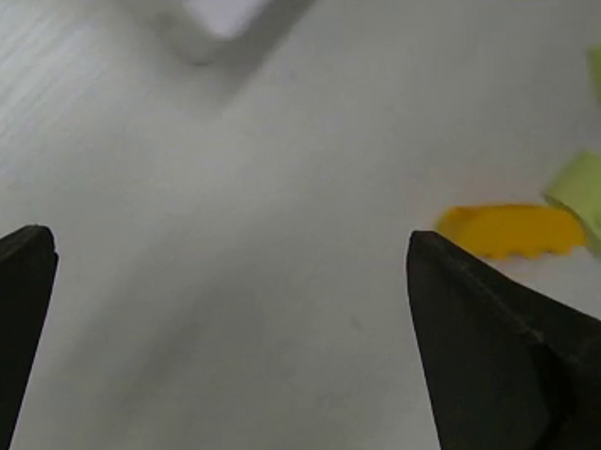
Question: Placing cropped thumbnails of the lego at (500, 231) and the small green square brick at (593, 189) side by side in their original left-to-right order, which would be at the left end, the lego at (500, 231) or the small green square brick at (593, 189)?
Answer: the lego

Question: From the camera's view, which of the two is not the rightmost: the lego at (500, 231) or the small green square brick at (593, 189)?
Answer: the lego

